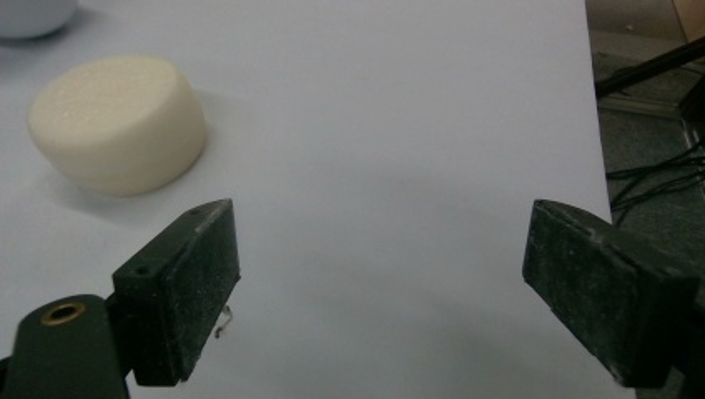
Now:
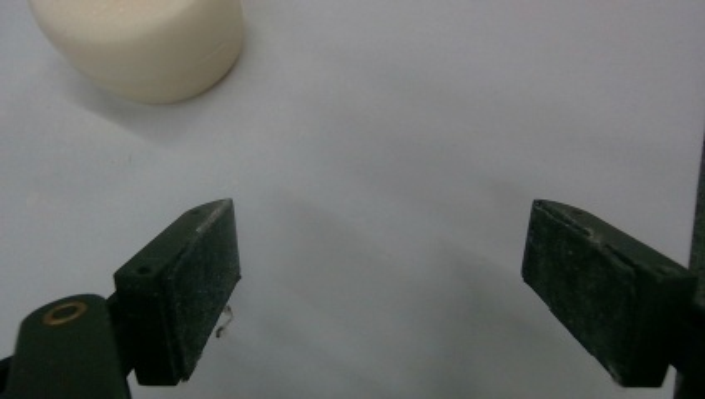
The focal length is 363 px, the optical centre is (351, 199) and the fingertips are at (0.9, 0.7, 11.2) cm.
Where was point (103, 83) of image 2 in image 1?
[86, 182]
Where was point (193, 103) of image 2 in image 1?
[164, 190]
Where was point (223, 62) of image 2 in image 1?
[188, 154]
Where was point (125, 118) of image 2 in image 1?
[103, 211]
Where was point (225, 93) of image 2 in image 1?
[192, 179]
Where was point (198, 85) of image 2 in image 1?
[167, 174]
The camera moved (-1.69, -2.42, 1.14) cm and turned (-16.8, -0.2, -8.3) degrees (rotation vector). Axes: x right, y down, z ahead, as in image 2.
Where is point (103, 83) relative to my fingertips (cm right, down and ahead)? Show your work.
Match in image 1: (86, 182)
Lens distortion: small
With the camera's turn undone = (86, 182) rotated by (16.8, 0.2, 8.3) degrees = (81, 29)
Parallax in y = 29 - 83 = -54 px
Pixels from centre = 29 - 199 = -170 px
Depth = (focal length * move down - pixels from centre * move ahead) / parallax = (363 * (-2.42) - (-170) * 1.14) / (-54) = (-878.46 - (-193.8)) / (-54) = -684.66 / (-54) = 12.7 cm
Right of the camera = (x - centre x) * depth / focal length = (103 - 351) * 12.7 / 363 = -8.7 cm
Down from the camera = (y - centre y) * depth / focal length = (83 - 199) * 12.7 / 363 = -4.1 cm
Offset = (right, down, depth) - fingertips = (-8.7, -4.1, 12.7) - (0.9, 0.7, 11.2) = (-9.6, -4.8, 1.5) cm
Would closing now pinch that exact spot? no
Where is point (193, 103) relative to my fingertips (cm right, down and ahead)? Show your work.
Match in image 1: (164, 190)
Lens distortion: small
With the camera's turn undone = (164, 190) rotated by (16.8, 0.2, 8.3) degrees = (165, 51)
Parallax in y = 51 - 103 = -52 px
Pixels from centre = 51 - 199 = -148 px
Depth = (focal length * move down - pixels from centre * move ahead) / parallax = (363 * (-2.42) - (-148) * 1.14) / (-52) = (-878.46 - (-168.72)) / (-52) = -709.74 / (-52) = 13.6 cm
Right of the camera = (x - centre x) * depth / focal length = (193 - 351) * 13.6 / 363 = -5.9 cm
Down from the camera = (y - centre y) * depth / focal length = (103 - 199) * 13.6 / 363 = -3.6 cm
Offset = (right, down, depth) - fingertips = (-5.9, -3.6, 13.6) - (0.9, 0.7, 11.2) = (-6.8, -4.3, 2.4) cm
Would closing now pinch that exact spot? no
